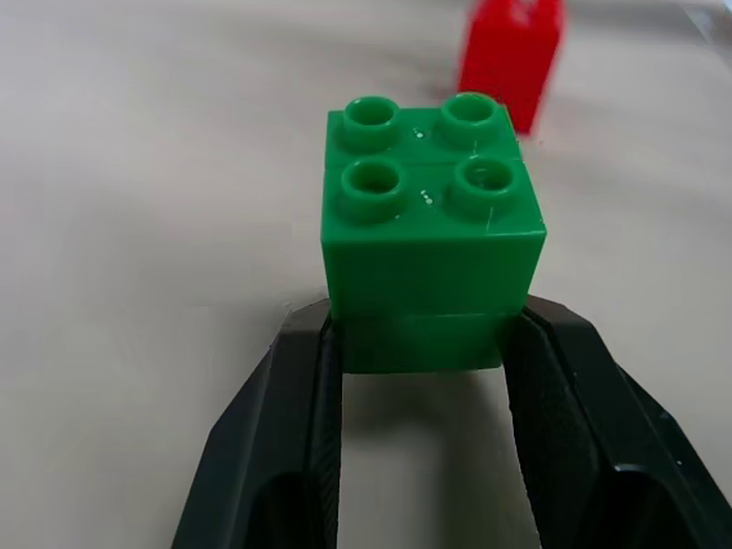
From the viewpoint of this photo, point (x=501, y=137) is 4 in away.
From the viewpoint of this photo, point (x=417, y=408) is 4 in away.
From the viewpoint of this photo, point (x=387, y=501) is 3 in away.
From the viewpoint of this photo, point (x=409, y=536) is 3 in away.
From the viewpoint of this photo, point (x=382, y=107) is 4 in away.
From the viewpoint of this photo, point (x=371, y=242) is 3 in away.
